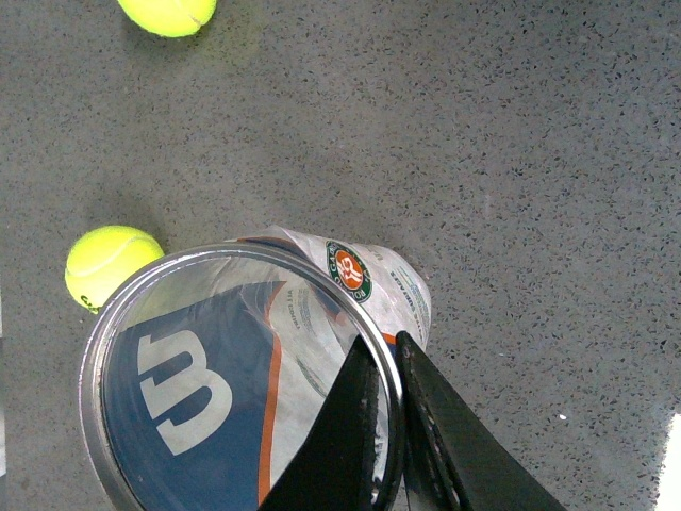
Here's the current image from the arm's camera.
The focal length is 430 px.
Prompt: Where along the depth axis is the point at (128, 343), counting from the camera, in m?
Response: I'd estimate 0.108 meters.

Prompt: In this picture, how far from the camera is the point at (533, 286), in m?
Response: It's about 0.258 meters away.

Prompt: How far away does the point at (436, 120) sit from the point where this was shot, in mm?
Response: Around 266 millimeters.

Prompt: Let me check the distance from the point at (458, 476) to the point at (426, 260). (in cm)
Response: Straight line: 21.8 centimeters.

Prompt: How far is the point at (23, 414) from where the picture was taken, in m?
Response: I'd say 0.400 meters.

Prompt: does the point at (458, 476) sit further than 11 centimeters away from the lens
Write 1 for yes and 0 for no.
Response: 0

